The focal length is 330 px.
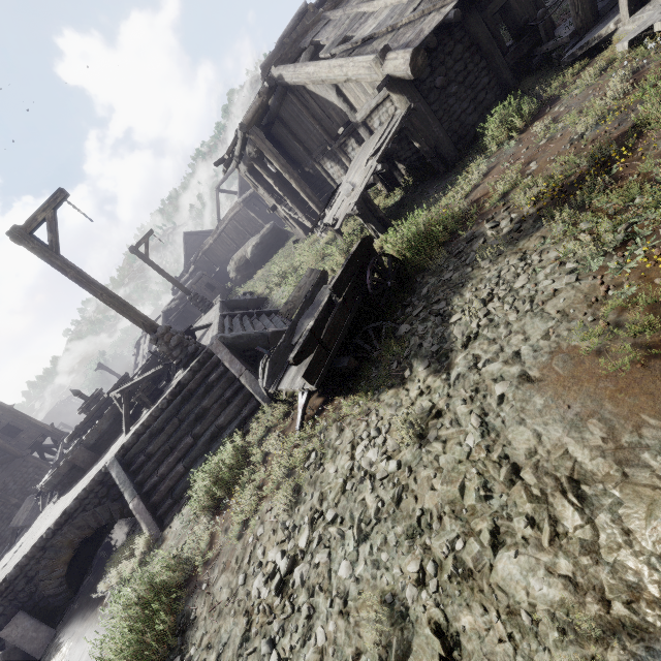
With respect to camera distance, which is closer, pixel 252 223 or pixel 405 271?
pixel 405 271

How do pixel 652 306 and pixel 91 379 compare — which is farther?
pixel 91 379

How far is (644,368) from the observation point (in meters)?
2.48

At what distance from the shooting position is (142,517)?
718cm

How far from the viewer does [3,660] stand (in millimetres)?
7078

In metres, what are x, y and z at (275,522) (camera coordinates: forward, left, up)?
(4.47, 0.75, -2.59)

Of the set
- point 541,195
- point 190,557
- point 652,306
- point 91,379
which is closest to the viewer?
point 652,306

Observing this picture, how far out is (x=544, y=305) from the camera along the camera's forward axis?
140 inches

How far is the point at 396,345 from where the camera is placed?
5.05m

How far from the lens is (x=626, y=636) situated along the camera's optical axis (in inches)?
68.2

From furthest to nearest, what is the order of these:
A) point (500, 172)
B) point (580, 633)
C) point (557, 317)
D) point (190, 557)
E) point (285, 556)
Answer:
1. point (500, 172)
2. point (190, 557)
3. point (285, 556)
4. point (557, 317)
5. point (580, 633)

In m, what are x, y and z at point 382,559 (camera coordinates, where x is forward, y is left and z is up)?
(2.99, -0.47, -2.07)

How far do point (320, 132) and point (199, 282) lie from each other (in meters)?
21.8

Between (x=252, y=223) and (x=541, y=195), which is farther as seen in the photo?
(x=252, y=223)

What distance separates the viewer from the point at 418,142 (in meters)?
8.62

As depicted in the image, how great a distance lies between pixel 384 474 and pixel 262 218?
3449 cm

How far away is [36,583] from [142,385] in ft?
16.5

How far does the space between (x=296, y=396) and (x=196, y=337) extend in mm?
7802

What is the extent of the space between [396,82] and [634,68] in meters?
4.76

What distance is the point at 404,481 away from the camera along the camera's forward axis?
3.38m

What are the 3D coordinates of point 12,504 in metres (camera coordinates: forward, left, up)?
(20.75, 19.94, -10.93)

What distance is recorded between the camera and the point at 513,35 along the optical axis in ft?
30.8

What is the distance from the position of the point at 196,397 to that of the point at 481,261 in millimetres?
6688
